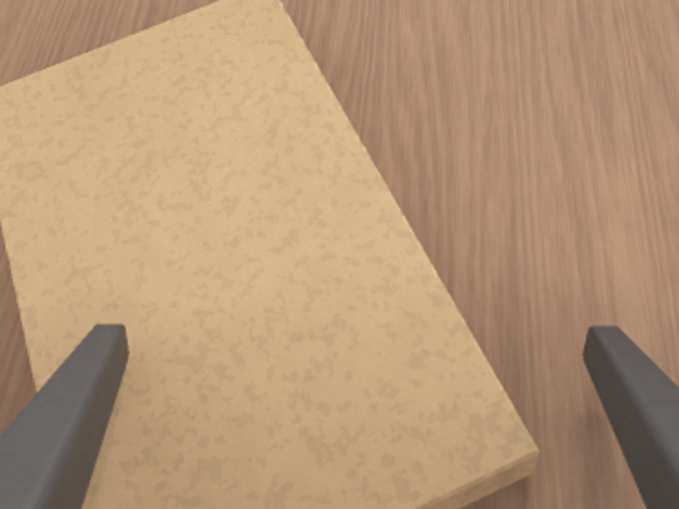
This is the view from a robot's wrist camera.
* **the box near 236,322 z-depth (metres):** 0.185
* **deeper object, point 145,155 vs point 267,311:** point 145,155
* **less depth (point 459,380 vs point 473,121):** point 459,380
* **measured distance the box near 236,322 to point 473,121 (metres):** 0.100
